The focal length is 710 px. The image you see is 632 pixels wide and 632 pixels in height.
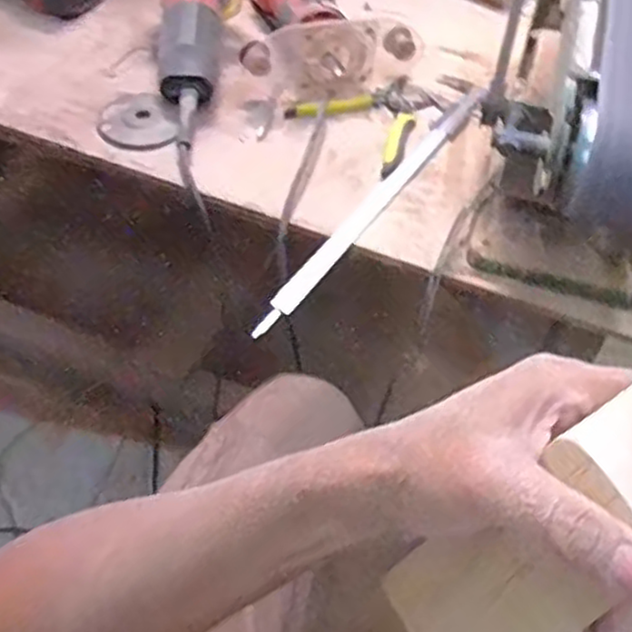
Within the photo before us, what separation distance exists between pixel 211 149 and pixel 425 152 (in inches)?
8.62

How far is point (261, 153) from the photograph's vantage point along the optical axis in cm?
70.8

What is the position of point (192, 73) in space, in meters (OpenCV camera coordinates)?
(-0.128, -0.255, 0.727)

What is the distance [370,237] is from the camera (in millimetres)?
649

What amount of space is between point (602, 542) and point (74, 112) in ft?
2.19

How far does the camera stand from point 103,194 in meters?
1.41

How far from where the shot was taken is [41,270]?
1.44m

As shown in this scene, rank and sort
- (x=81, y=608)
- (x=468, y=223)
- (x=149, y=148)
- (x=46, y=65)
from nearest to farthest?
(x=81, y=608), (x=468, y=223), (x=149, y=148), (x=46, y=65)

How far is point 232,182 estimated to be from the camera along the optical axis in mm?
684

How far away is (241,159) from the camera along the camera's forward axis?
2.300 feet

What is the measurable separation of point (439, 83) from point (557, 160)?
47.2 centimetres

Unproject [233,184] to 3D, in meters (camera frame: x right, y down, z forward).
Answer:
(-0.079, -0.129, 0.684)

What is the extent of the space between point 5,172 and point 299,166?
90.5 cm

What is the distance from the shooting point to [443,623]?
30.6 centimetres

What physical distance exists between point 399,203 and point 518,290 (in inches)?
5.57

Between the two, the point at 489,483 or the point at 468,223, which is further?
the point at 468,223

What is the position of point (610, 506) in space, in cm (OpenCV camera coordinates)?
(10.7, 6.8, 26.4)

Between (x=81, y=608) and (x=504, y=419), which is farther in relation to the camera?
(x=81, y=608)

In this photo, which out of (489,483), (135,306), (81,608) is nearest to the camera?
(489,483)

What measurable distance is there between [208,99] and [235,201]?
14.0 centimetres

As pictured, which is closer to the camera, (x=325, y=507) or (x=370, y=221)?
(x=325, y=507)

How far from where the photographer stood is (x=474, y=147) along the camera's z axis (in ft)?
2.41

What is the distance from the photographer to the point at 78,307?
4.693 feet
